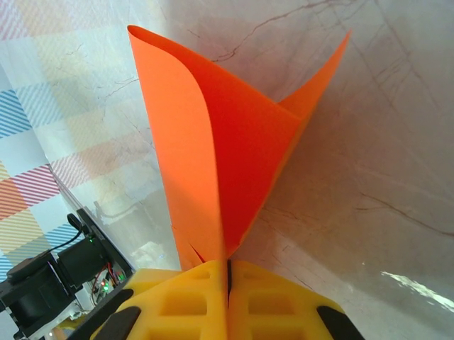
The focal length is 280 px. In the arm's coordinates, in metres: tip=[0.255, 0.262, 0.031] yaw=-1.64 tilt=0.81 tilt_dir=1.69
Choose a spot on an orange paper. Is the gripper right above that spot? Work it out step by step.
Orange paper: at (225, 139)
Going straight down, the gripper lands at: (273, 237)
Offset right in the picture ≈ -0.009 m
Offset up in the picture ≈ 0.044 m
Picture right, in the arm's axes = (cos(yaw), sin(yaw)) = (cos(-1.64), sin(-1.64)) = (-0.069, -0.998)
Picture up, in the arm's axes = (-sin(yaw), cos(yaw)) = (0.998, -0.069)
Move = offset right × picture right + offset up × picture up = -0.009 × (-0.069, -0.998) + 0.044 × (0.998, -0.069) = (0.045, 0.006) m
Target = tip + move = (0.255, 0.262) + (0.045, 0.006) = (0.300, 0.268) m
Length of the move = √(0.045² + 0.006²) = 0.045 m
Lined up (within 0.02 m)? 0.045 ≥ 0.02, so no
